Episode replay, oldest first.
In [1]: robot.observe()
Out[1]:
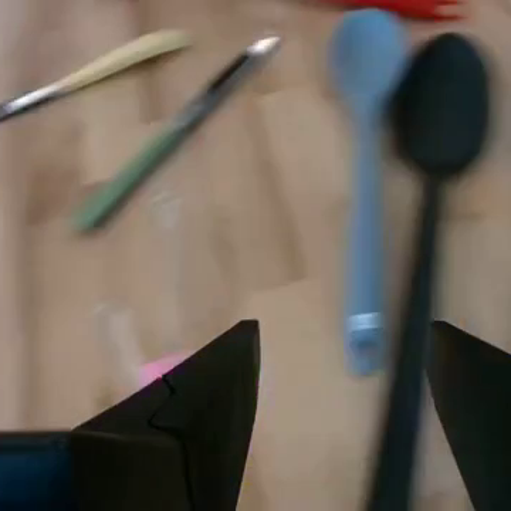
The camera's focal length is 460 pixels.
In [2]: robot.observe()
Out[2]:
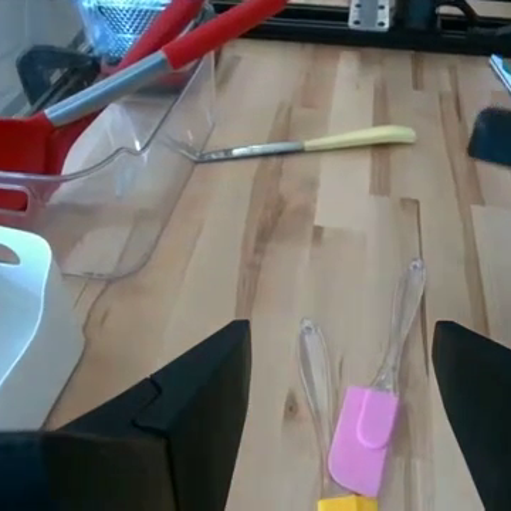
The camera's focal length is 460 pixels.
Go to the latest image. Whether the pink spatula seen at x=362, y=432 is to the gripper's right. Yes.
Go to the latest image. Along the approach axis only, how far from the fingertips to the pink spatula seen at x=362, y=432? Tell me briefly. Looks like 115 millimetres.
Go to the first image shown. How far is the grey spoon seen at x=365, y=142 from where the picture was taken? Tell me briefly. About 309 millimetres from the camera.
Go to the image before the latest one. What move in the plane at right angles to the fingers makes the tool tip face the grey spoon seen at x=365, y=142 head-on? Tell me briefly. Shift it 32 millimetres to the right and 24 millimetres up.
